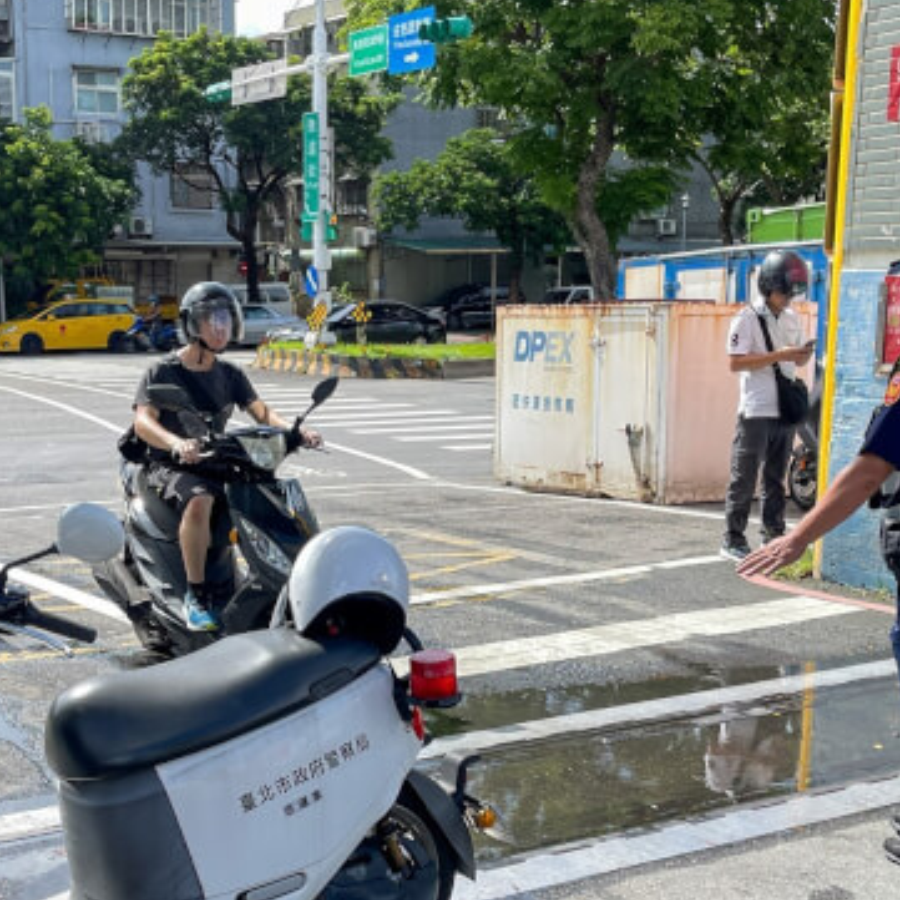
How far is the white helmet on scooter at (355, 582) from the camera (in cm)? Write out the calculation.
Opposite edges: (347, 525), (347, 640)
True size: about 27.9 cm
Size in the image = 640 - 525 = 115 px
Focal length: about 1450 px
Depth = focal length * true size / size in the image = 1450 * 27.9 / 115 = 351.8 cm
